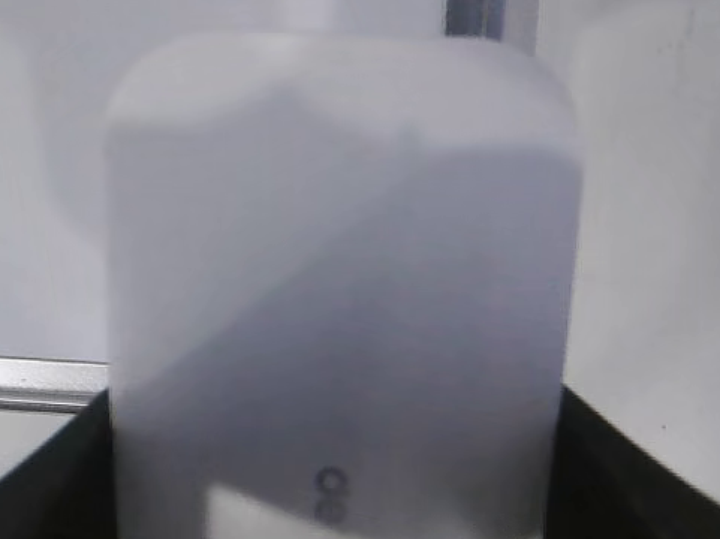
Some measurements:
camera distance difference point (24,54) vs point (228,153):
5.9 inches.
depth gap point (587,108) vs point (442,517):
5.4 inches.
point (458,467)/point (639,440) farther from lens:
Point (639,440).
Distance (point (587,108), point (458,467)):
6.8 inches.
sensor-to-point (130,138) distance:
3.8 inches.
